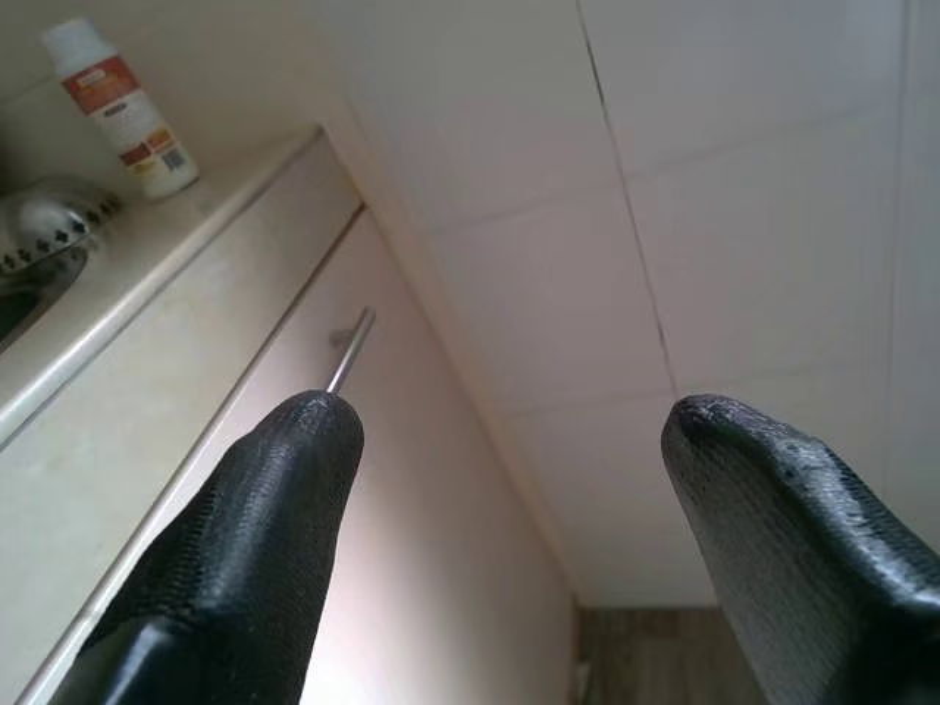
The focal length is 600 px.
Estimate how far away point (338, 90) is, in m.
0.482
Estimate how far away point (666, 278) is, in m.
0.539
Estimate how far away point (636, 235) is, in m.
0.518
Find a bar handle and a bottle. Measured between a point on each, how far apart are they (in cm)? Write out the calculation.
Bar handle: at (348, 348), depth ≈ 44.1 cm
Bottle: at (113, 105), depth ≈ 45.1 cm
Gap in the image plane ≈ 26.0 cm
Depth gap = 45.1 - 44.1 = 1.0 cm
Straight-line distance = sqrt(gap in the image plane^2 + depth gap^2) = sqrt(26.0^2 + 1.0^2) = 26.0 cm
